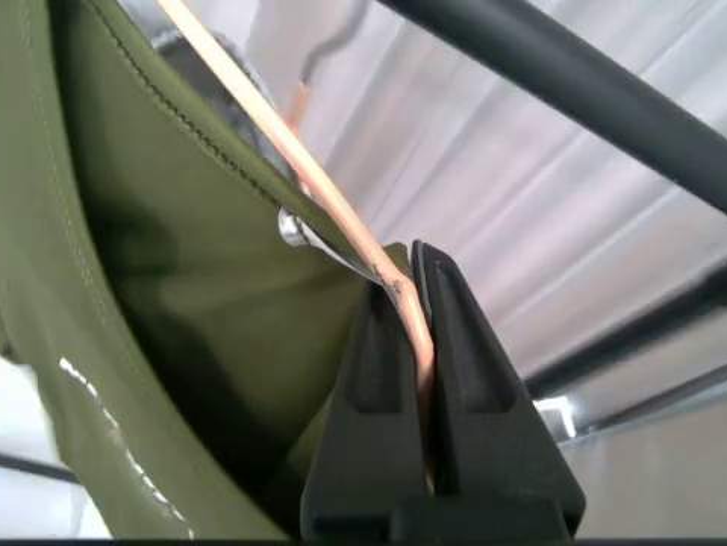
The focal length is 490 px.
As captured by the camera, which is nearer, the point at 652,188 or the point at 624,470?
the point at 652,188

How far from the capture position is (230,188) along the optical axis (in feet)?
0.604

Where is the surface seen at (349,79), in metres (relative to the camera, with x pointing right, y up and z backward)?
(-0.024, 0.329, -0.829)

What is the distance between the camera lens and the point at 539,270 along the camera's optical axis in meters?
1.125

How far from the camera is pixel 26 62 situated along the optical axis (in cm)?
19.5

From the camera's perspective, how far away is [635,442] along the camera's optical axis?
4.508 feet

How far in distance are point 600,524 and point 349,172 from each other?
3.927ft

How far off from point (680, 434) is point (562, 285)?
55.4cm

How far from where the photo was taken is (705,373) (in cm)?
130.2

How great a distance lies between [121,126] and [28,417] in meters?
1.027

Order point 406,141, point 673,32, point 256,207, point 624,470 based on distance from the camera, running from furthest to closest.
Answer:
point 624,470
point 406,141
point 673,32
point 256,207

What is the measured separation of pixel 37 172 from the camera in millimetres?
212

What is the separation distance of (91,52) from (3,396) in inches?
41.39

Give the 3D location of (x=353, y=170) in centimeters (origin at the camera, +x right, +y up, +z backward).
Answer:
(-1.9, 20.6, -98.1)

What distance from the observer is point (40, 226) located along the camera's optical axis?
22.1 cm

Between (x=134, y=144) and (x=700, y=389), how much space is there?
4.981ft

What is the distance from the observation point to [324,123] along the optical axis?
914 millimetres

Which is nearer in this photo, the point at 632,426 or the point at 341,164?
the point at 341,164

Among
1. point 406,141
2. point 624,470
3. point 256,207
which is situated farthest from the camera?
point 624,470

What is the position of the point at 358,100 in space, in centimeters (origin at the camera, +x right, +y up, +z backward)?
(-0.8, 30.1, -85.2)

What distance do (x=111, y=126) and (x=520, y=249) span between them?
989mm

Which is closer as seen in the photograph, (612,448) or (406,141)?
(406,141)

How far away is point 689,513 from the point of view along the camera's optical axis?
116.7cm
